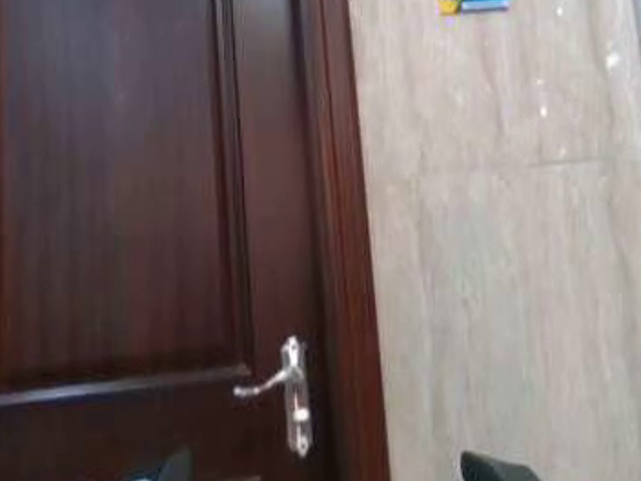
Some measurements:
**How far does pixel 257,163 sit from pixel 275,241?
(A) 10.9cm
(B) 6.6cm**
A

**distance camera pixel 618,270
(A) 97.1cm
(B) 148.2cm
(C) 226.1cm**
A

**Tell me the distance from the viewpoint to pixel 257,163.
(A) 103.9cm
(B) 208.6cm
(C) 841.0cm
(D) 418.8cm**
A

**Need depth of pixel 539,458 from the camera.
(A) 440.7cm
(B) 41.5cm
(C) 200.4cm
(D) 91.2cm**
D

**Pixel 0,141 — depth?
(A) 200.3cm
(B) 100.0cm**
B

**What distance separates pixel 618,270 from pixel 0,141?
(A) 45.5cm
(B) 68.9cm
(C) 104.3cm**
C

**How much distance separates the camera from pixel 93,255?
(A) 161.9cm
(B) 98.8cm
(C) 265.2cm
(D) 434.4cm**
B

